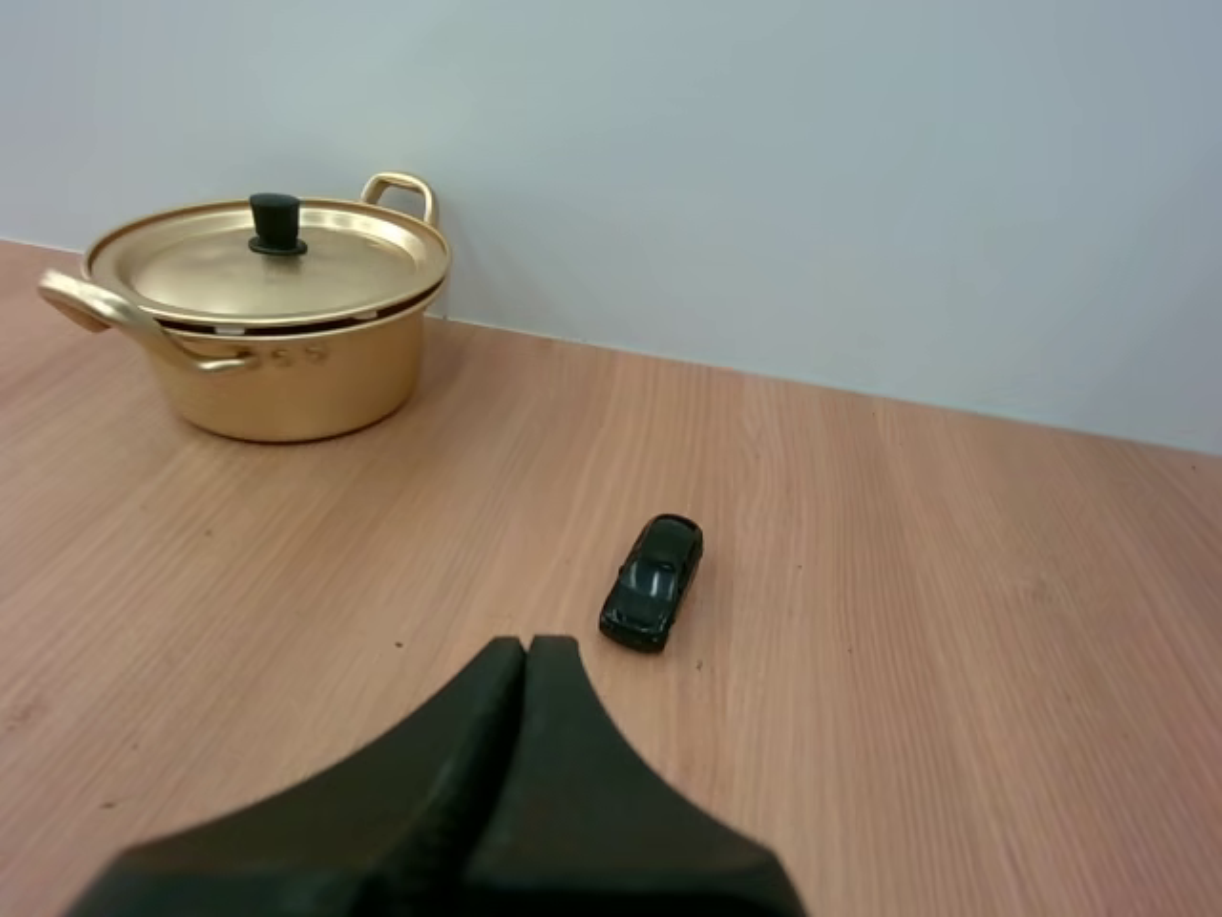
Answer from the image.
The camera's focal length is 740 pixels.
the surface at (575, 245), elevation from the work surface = 63 mm
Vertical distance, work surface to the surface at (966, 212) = 121 mm
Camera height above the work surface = 221 mm
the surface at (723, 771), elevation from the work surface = 0 mm
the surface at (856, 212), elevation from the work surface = 111 mm
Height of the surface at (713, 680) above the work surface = 0 mm
